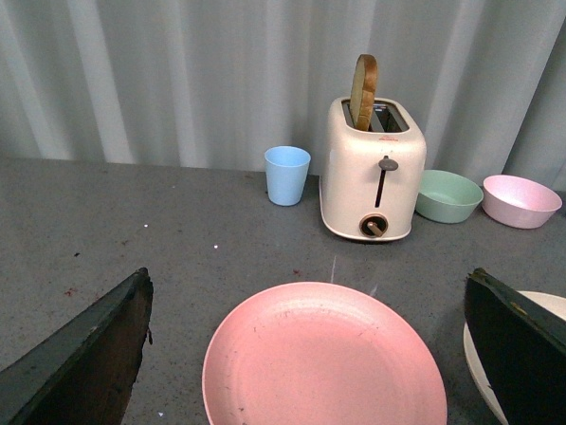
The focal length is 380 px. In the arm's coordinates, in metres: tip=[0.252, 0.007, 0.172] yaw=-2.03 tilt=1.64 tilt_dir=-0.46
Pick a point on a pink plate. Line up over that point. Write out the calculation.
Pink plate: pixel (322, 360)
Going straight down, the gripper lands: below the image
Gap right in the image ~ 0.051 m
Gap up in the image ~ 0.203 m
Image right, in the arm's axes = (cos(yaw), sin(yaw)) = (cos(-2.03), sin(-2.03)) = (-0.443, -0.896)
Image up, in the arm's axes = (-sin(yaw), cos(yaw)) = (0.896, -0.443)
Move = gap right * image right + gap up * image up = 0.051 * (-0.443, -0.896) + 0.203 * (0.896, -0.443) = (0.159, -0.136) m
Goal = tip + move = (0.252, 0.007) + (0.159, -0.136) = (0.411, -0.129) m
Length of the move = sqrt(0.159**2 + (-0.136)**2) = 0.209 m
Lined up before moving (within 0.02 m)? 0.209 >= 0.02, so no
